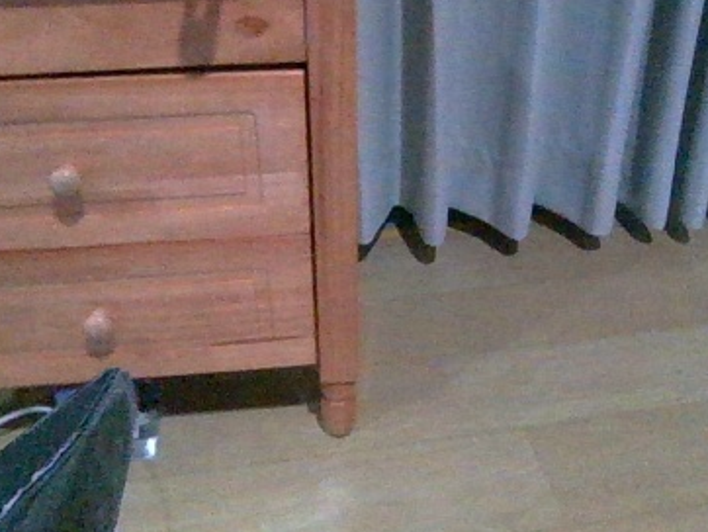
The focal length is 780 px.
> Tell me the distance from the viewpoint to point (270, 474).
Approx. 80.6cm.
> Tell me the distance from the viewpoint to point (620, 270).
Approx. 108.6cm.
> Tell me the distance from the viewpoint to point (405, 149).
Approx. 95.9cm.
> Tell me the distance from the viewpoint to point (173, 429).
Approx. 85.9cm.
> Tell me the distance from the viewpoint to point (65, 83).
Approx. 57.4cm.
> Tell me the distance from the viewpoint to point (2, 360).
Approx. 70.8cm.
> Say the depth of point (53, 241).
Approx. 64.4cm.
> Quick check: how far is point (53, 241) from point (2, 360)?
Approx. 14.0cm.
